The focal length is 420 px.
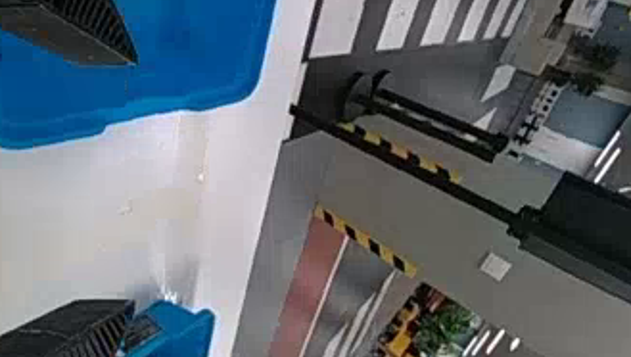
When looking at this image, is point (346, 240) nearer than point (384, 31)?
No

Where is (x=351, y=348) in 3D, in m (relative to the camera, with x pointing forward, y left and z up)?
(7.066, -0.608, -2.892)

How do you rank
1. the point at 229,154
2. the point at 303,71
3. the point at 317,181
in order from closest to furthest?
1. the point at 229,154
2. the point at 303,71
3. the point at 317,181

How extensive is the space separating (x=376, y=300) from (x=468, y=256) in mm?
4674

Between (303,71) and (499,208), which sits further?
(303,71)

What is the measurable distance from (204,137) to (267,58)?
12.6 cm

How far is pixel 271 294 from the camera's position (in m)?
3.101

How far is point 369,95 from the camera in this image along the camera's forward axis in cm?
273.5

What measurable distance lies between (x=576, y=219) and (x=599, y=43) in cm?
999.6

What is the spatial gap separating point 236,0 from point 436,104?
4.268 m

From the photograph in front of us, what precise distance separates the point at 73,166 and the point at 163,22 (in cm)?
15.6

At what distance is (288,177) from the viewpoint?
8.057ft

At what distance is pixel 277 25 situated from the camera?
49.7 centimetres

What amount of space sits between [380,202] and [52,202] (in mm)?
2419

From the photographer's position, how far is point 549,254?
158.2cm

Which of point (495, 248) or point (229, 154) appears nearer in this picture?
point (229, 154)

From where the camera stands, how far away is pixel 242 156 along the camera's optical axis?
1.861 ft

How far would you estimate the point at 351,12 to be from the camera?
2.151 meters

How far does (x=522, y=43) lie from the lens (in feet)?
21.448

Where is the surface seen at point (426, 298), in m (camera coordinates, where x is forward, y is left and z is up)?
(10.156, -2.658, -2.896)

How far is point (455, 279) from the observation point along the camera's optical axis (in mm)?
2535

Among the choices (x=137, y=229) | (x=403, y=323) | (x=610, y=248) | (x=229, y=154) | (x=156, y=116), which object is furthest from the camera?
(x=403, y=323)

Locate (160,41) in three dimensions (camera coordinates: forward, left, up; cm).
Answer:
(37.9, 14.5, 12.8)
